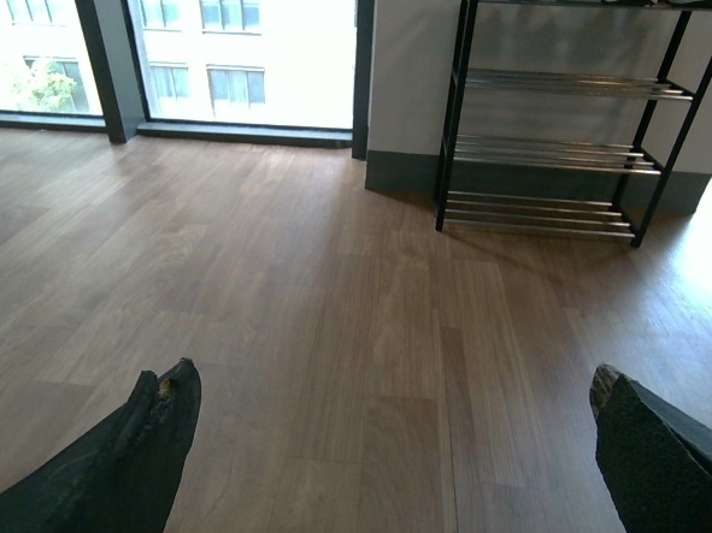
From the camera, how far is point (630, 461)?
Approx. 0.086 metres
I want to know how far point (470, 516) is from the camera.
Approx. 0.572 metres
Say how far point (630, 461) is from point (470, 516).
Approx. 0.561 metres
